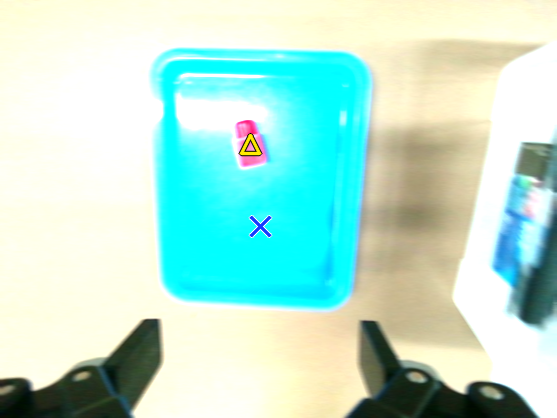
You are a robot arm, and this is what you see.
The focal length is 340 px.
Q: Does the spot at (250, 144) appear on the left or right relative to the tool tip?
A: left
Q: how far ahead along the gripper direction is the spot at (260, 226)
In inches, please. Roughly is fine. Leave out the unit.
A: 12
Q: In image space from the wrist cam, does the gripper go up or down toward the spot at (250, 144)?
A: up
